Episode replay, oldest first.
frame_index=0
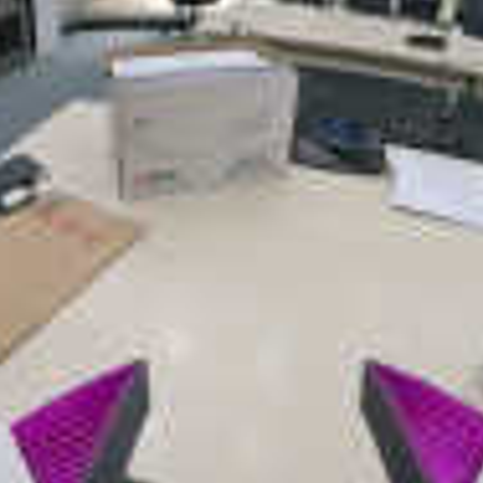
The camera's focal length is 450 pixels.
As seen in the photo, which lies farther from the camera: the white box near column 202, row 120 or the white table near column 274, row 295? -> the white box
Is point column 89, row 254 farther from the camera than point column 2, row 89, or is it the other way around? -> point column 2, row 89
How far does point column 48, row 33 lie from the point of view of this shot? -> 379.0 cm
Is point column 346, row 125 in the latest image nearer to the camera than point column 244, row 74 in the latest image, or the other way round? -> point column 244, row 74 in the latest image
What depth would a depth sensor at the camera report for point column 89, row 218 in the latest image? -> 74.3 cm
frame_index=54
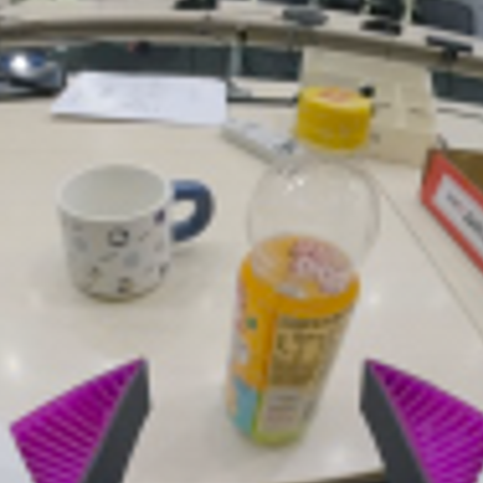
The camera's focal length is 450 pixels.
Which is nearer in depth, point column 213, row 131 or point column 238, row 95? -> point column 213, row 131
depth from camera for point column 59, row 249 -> 40.8 cm
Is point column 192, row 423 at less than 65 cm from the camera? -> yes
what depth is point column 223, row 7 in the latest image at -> 200.5 cm
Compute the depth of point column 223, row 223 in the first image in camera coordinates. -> 76.4 cm
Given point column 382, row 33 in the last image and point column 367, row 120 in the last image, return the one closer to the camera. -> point column 367, row 120 in the last image
